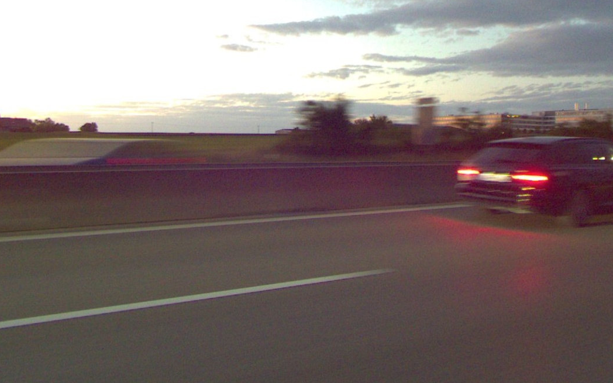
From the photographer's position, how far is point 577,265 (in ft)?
23.2

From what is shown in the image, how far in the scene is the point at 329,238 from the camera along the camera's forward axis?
8.22 metres

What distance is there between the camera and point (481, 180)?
8530 mm

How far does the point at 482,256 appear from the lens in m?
7.42

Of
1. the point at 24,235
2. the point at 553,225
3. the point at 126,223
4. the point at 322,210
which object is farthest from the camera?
the point at 322,210

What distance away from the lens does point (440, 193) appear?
28.7 feet

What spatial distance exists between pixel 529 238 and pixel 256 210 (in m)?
4.38

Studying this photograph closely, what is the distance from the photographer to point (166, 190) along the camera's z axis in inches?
372

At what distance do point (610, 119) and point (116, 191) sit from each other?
2588 inches

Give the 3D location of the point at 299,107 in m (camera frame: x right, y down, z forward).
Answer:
(-0.50, -5.81, 40.95)

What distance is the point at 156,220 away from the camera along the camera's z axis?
9208 mm

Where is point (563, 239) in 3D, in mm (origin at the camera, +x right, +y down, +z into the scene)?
(3651, 636, 8723)

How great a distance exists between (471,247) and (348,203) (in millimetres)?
3834

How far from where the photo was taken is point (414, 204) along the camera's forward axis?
8.91m

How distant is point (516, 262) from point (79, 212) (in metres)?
6.07

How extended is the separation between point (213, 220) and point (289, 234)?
176 centimetres

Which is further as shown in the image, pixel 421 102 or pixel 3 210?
pixel 421 102

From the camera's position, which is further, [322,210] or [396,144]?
[396,144]

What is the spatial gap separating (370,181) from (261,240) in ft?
15.5

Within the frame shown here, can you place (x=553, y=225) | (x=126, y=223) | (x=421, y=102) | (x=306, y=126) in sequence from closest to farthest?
(x=126, y=223)
(x=553, y=225)
(x=306, y=126)
(x=421, y=102)

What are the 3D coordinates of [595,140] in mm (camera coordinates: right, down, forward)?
(28967, -5067, 60727)

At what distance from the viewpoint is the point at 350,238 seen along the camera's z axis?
833cm
